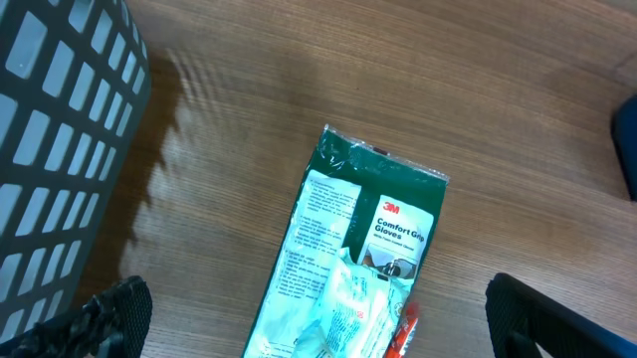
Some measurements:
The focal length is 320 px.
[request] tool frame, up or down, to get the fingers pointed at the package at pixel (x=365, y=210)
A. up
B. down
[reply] B.
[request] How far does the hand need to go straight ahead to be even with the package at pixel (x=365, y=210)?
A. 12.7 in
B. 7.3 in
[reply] B.
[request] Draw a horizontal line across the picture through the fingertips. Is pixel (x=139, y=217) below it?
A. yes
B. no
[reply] B.
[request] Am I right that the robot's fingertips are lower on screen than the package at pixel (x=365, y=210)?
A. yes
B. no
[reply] A.
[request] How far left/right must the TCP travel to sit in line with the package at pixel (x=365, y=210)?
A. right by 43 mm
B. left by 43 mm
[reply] A.
